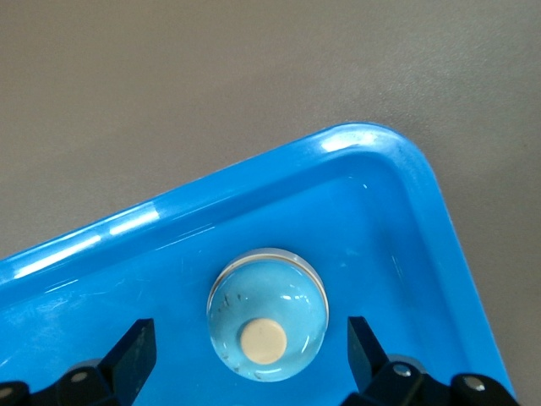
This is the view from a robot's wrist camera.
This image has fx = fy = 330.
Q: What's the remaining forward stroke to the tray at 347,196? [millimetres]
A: 19 mm
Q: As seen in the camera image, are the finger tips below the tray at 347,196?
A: yes
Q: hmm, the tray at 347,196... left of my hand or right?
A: right
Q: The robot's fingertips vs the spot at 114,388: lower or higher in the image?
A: higher
